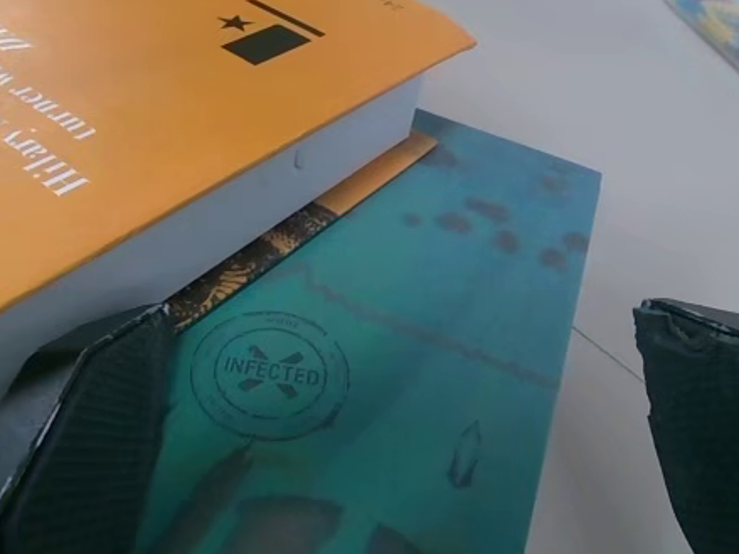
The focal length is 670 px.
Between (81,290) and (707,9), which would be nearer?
(81,290)

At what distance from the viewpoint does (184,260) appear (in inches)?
3.83

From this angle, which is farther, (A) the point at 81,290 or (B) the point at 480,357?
(B) the point at 480,357

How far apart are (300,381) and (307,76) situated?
0.052 metres

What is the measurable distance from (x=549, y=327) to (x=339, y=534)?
0.181 feet

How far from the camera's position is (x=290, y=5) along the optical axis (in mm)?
131

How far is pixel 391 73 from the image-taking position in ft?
0.391

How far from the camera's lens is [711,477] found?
0.079 m

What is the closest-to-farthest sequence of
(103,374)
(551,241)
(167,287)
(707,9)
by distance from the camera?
(103,374)
(167,287)
(551,241)
(707,9)

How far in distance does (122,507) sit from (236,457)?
0.062 feet

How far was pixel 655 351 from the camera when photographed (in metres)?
0.094

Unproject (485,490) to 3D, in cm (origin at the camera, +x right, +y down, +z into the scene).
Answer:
(1.6, 3.0, 9.4)

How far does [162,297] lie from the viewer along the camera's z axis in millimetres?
98

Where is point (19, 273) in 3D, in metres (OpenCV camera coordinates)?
(-0.040, 0.000, 0.073)

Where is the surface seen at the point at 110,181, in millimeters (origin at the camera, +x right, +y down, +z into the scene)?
(-35, -13, 88)

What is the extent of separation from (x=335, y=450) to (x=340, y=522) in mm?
10

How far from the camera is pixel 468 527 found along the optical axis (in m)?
0.090

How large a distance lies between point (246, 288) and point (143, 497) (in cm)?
3.9

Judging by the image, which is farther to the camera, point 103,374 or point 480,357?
point 480,357

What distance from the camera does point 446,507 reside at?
91 mm

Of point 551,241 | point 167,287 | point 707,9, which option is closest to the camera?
point 167,287

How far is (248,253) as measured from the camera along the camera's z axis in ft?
0.381

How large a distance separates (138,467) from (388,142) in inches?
3.14
